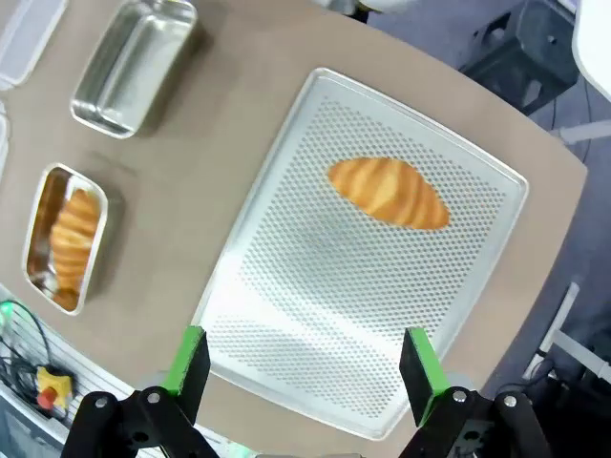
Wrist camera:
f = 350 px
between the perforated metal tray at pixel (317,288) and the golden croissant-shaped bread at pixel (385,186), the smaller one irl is the golden croissant-shaped bread.
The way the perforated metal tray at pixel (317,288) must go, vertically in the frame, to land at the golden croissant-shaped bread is up.
